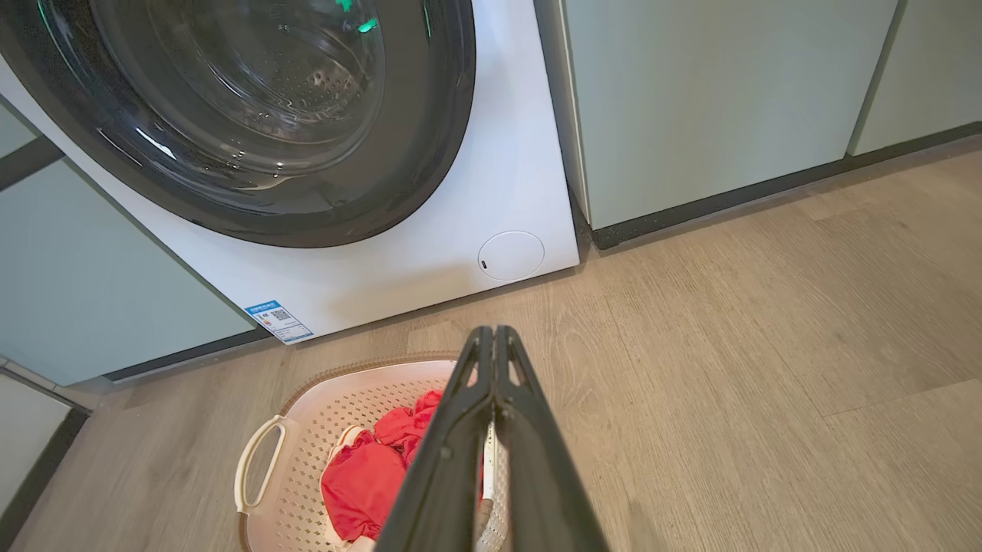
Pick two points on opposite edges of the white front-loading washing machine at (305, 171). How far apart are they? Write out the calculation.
Physical size ≈ 64.3 cm
Endpoints: (84, 171), (563, 171)
Apparent size = 563 − 84 = 479 px
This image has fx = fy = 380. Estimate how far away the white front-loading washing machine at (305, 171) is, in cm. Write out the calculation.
Distance = focal length × physical size / apparent size = 380 × 64.3 / 479 = 51.0 cm
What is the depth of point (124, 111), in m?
0.425
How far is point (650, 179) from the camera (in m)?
0.583
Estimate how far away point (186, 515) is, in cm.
59.5
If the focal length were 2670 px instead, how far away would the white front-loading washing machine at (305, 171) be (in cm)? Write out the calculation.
Distance = focal length × physical size / apparent size = 2670 × 64.3 / 479 = 358.4 cm
